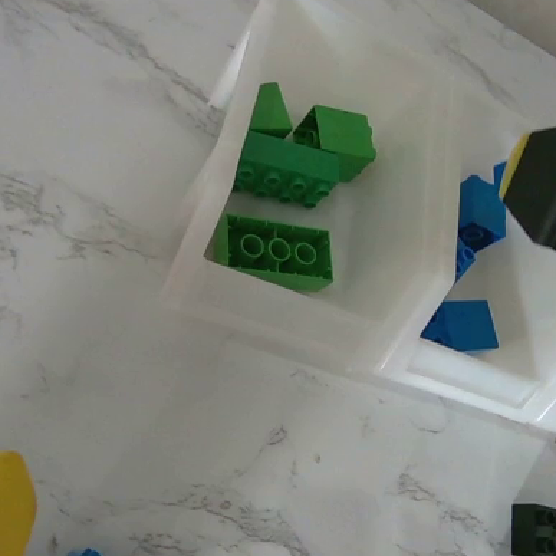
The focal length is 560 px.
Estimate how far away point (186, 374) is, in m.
0.287
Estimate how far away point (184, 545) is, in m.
0.262
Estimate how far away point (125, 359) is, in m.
0.275
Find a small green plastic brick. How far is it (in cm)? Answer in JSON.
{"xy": [286, 255], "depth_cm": 31.1}
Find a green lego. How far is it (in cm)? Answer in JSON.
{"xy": [334, 131], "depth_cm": 33.9}
